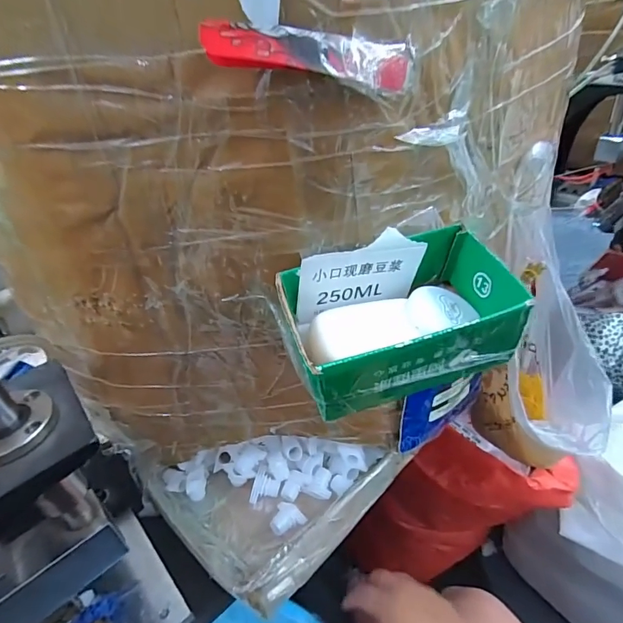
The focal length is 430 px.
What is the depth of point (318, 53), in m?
0.23
